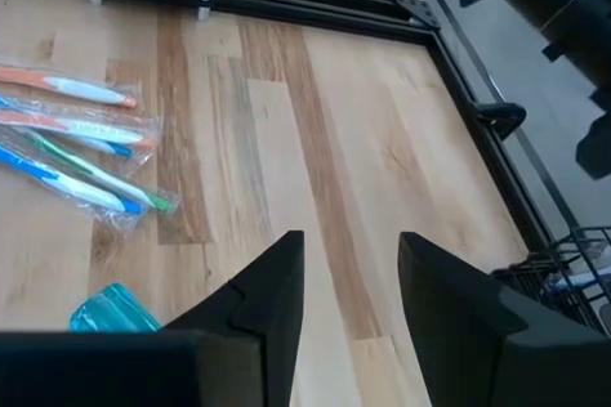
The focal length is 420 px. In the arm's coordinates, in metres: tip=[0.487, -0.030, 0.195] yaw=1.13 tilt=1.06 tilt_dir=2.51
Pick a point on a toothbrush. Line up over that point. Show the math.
Toothbrush: at (21, 76)
Where the gripper would land: (223, 398)
Offset right in the picture ≈ -0.196 m
Offset up in the picture ≈ 0.218 m
Picture right, in the arm's axes = (cos(yaw), sin(yaw)) = (cos(1.13), sin(1.13)) = (0.427, 0.904)
Picture up, in the arm's axes = (-sin(yaw), cos(yaw)) = (-0.904, 0.427)
Move = offset right × picture right + offset up × picture up = -0.196 × (0.427, 0.904) + 0.218 × (-0.904, 0.427) = (-0.281, -0.084) m
New position = tip + move = (0.487, -0.030) + (-0.281, -0.084) = (0.206, -0.114) m
Length of the move = √((-0.281)² + (-0.084)²) = 0.293 m
Lined up before moving (within 0.02 m)? 0.293 ≥ 0.02, so no
